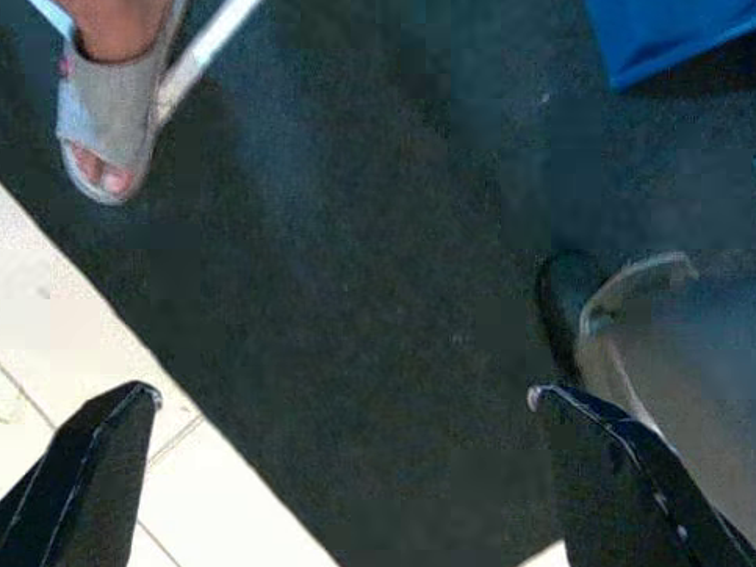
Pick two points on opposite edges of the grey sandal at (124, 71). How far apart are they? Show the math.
True size ≈ 9.3 cm
Endpoints: (64, 58), (160, 79)
Size in the image = √((160 - 64)² + (79 - 58)²) = 98 px
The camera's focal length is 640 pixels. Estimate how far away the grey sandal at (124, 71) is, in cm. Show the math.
Distance = focal length × true size / size in the image = 640 × 9.3 / 98 = 60.7 cm
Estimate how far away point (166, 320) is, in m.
0.755
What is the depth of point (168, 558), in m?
0.853
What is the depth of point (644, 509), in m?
0.078
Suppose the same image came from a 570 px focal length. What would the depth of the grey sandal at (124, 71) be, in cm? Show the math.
Distance = focal length × true size / size in the image = 570 × 9.3 / 98 = 54.1 cm
